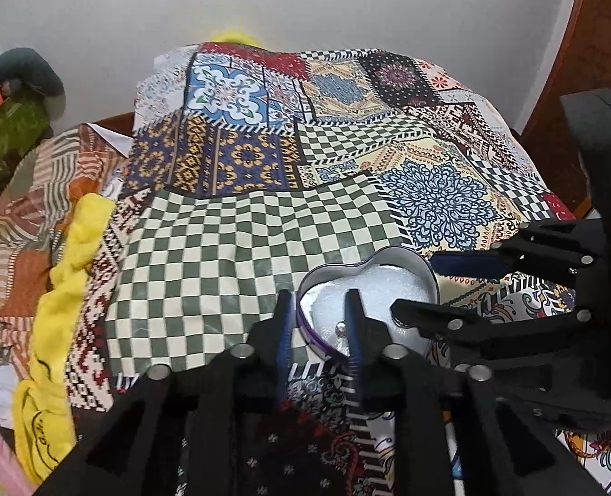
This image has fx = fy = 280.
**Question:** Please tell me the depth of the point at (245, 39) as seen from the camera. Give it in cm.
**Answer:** 95 cm

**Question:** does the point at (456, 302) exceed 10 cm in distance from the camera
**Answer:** yes

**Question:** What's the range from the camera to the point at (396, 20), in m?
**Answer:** 0.95 m

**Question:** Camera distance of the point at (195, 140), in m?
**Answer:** 0.30 m

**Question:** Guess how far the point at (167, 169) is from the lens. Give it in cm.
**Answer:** 29 cm

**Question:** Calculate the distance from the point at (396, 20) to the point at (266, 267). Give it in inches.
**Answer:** 55 in

